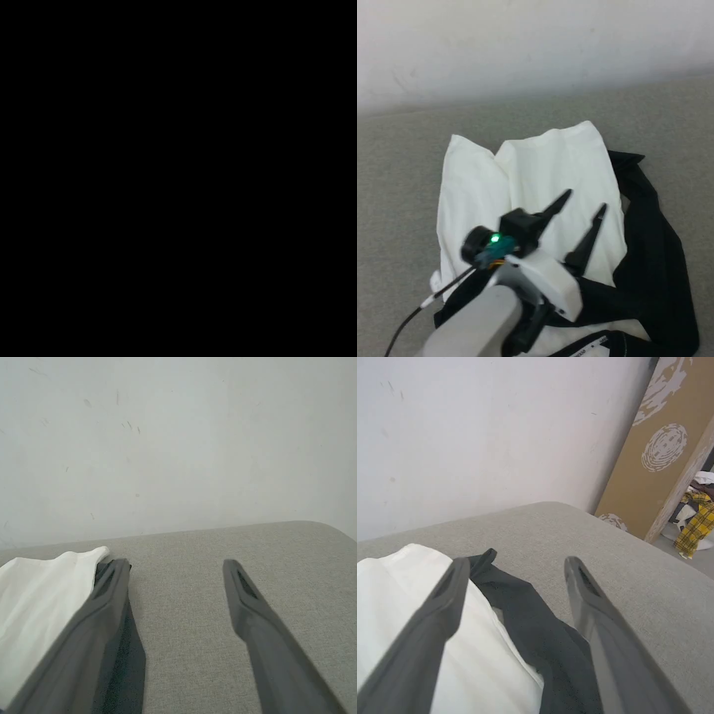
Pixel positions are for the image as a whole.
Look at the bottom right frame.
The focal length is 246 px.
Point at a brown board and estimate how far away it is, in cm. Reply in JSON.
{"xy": [670, 441], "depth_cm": 85.2}
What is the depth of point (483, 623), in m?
0.25
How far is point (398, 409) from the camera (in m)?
0.43
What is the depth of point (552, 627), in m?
0.23
